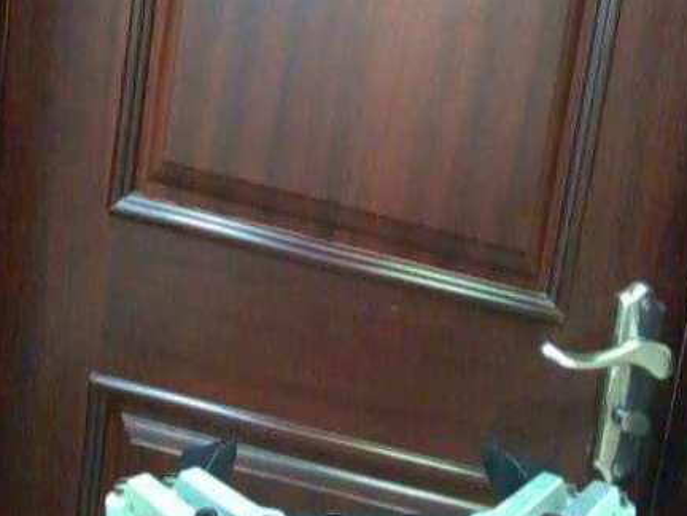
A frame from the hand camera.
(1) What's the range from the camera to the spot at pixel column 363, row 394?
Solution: 50.4 centimetres.
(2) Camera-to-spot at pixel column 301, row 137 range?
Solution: 49.7 centimetres.
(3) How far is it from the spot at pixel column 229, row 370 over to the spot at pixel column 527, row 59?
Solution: 36.0 centimetres.
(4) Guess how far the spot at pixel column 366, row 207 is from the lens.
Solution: 49.9 centimetres.
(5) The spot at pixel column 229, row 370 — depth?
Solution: 50.4 centimetres.
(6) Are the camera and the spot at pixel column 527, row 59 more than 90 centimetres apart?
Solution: No.
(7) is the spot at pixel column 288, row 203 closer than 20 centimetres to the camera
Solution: No.
